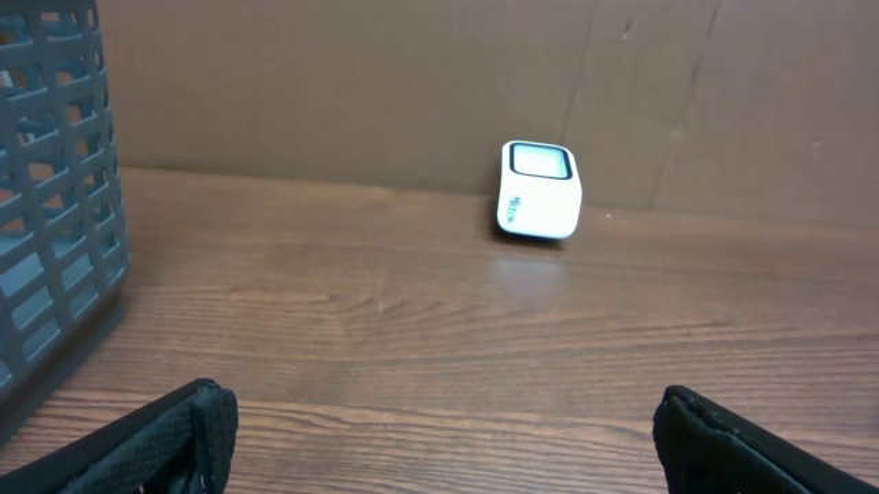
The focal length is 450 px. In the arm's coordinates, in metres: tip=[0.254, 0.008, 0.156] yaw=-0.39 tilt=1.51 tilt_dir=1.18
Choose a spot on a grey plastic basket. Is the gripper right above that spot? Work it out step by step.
Grey plastic basket: pixel (65, 258)
Spot straight below the gripper: below the image
Gap right in the image: about -0.219 m
Gap up in the image: about 0.160 m
Image right, in the arm's axes = (cos(yaw), sin(yaw)) = (cos(-0.39), sin(-0.39)) = (0.925, -0.380)
Image up, in the arm's axes = (-sin(yaw), cos(yaw)) = (0.380, 0.925)
Move = gap right * image right + gap up * image up = -0.219 * (0.925, -0.380) + 0.160 * (0.380, 0.925) = (-0.142, 0.231) m
New position = tip + move = (0.254, 0.008) + (-0.142, 0.231) = (0.112, 0.239) m
Length of the move = sqrt((-0.142)^2 + 0.231^2) = 0.271 m
Lined up (within 0.02 m)? 0.271 >= 0.02, so no
